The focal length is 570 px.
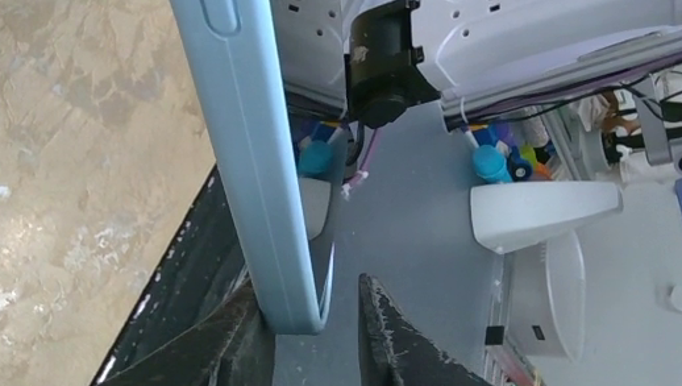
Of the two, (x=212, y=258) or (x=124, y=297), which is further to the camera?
(x=212, y=258)

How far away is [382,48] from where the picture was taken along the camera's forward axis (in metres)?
0.463

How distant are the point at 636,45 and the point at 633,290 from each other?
6.887 ft

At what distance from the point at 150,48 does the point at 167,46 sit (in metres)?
0.018

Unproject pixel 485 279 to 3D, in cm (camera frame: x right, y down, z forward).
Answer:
(22.0, 13.3, 86.2)

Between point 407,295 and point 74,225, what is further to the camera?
point 407,295

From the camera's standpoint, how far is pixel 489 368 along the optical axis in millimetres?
812

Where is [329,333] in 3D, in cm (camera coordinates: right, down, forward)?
(-1.0, 13.1, 52.7)

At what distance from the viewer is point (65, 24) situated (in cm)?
36.9

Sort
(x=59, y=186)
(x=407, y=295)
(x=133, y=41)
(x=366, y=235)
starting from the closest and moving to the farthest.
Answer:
(x=59, y=186) → (x=133, y=41) → (x=366, y=235) → (x=407, y=295)

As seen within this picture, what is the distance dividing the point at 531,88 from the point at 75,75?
1.984 ft

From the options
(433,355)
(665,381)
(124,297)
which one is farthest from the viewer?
(665,381)

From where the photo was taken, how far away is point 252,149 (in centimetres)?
8.6

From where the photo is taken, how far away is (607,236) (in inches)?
104.41

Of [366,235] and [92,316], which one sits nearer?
[92,316]

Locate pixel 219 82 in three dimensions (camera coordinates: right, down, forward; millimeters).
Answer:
(-17, -15, 78)

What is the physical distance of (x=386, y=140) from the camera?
68.9 centimetres

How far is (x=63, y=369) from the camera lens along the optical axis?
326 millimetres

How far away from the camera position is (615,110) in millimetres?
1427

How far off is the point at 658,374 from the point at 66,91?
249.4cm

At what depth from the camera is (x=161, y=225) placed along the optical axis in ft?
1.316

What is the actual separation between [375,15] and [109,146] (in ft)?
0.773

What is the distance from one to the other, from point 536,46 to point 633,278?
2.445m
